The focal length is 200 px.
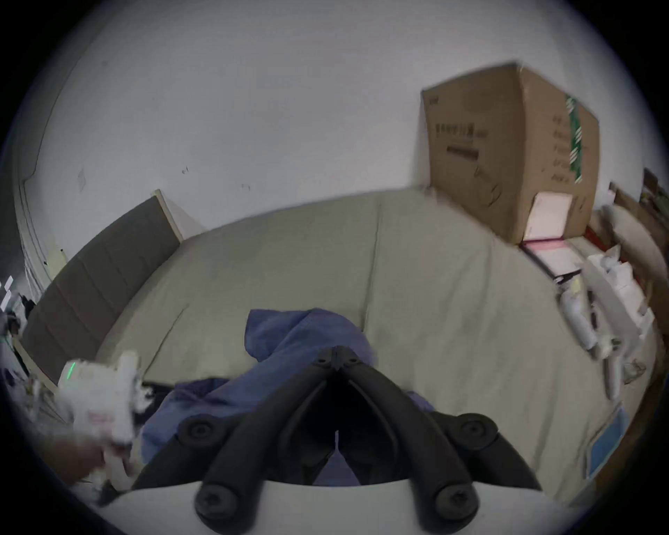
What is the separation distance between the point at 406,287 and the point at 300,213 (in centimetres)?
59.6

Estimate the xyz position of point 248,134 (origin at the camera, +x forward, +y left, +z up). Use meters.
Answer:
(0.738, 0.404, 0.627)

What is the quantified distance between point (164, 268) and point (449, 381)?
114.5cm

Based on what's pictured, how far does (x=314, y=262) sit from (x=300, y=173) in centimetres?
58.9

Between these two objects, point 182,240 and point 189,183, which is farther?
point 182,240

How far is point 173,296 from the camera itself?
0.51m

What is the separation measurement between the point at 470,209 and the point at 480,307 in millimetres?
454

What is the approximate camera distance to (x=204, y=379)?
0.868 feet

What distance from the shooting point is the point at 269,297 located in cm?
41.5

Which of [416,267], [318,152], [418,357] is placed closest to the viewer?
[418,357]

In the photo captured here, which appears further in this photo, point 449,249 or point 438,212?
point 438,212

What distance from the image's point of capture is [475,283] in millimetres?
328

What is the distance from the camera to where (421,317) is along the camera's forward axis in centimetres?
30.1

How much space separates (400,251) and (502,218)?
1.078ft

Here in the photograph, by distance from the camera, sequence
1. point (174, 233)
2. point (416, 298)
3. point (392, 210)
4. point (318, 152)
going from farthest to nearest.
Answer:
point (174, 233) > point (318, 152) > point (392, 210) > point (416, 298)

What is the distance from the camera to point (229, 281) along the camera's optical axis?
0.51m

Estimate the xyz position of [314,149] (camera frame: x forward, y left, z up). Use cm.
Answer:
(80.1, 9.0, 54.3)

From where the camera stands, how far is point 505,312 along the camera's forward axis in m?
0.26

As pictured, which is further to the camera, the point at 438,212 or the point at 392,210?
the point at 392,210

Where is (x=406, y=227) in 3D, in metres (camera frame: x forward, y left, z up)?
(0.551, -0.213, 0.120)

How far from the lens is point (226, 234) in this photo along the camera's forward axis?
846 mm

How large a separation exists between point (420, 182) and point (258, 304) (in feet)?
3.02

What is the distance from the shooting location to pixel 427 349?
255 millimetres
